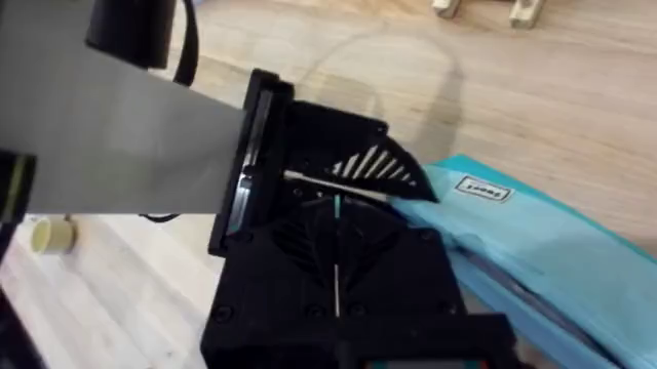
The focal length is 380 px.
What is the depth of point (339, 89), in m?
0.38
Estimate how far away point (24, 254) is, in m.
0.65
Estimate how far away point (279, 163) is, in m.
0.19
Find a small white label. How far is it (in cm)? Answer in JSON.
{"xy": [470, 186], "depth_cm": 25.1}
